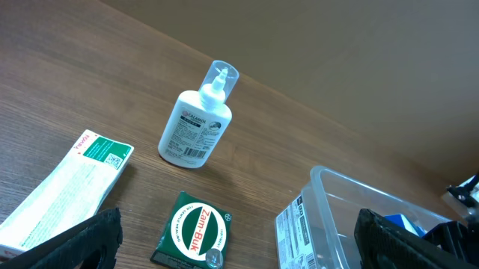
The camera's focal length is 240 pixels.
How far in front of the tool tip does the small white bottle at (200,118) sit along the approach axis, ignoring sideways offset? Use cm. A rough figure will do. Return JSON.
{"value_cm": 17}
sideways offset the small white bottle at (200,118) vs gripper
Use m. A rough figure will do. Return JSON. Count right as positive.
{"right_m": -0.04}
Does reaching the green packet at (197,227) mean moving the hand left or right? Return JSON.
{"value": "left"}
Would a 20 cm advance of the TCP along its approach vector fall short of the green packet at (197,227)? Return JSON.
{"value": false}
